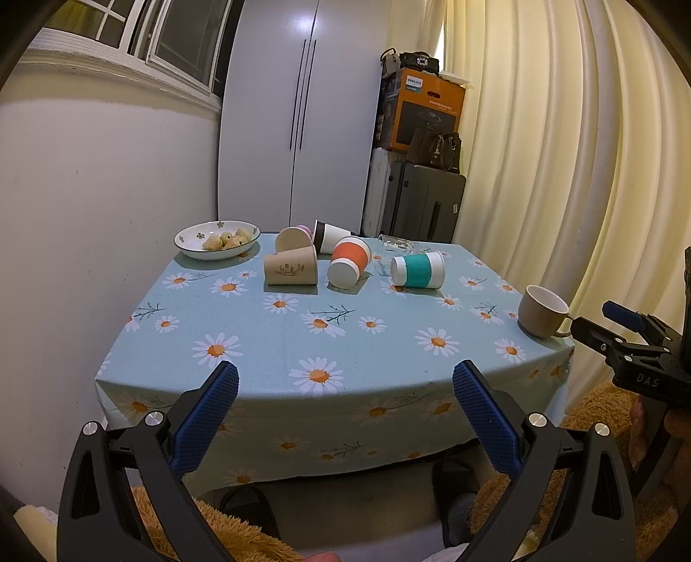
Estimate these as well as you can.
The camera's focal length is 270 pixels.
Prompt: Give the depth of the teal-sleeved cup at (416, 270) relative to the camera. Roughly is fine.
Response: 47 centimetres

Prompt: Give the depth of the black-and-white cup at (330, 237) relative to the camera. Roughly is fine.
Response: 56 centimetres

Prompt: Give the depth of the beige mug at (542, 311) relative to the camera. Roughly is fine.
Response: 37 centimetres

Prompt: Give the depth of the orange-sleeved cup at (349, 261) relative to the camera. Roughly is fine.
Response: 45 centimetres

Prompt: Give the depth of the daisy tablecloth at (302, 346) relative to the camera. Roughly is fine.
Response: 33 centimetres

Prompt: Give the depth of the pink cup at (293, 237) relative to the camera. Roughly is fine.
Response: 51 centimetres

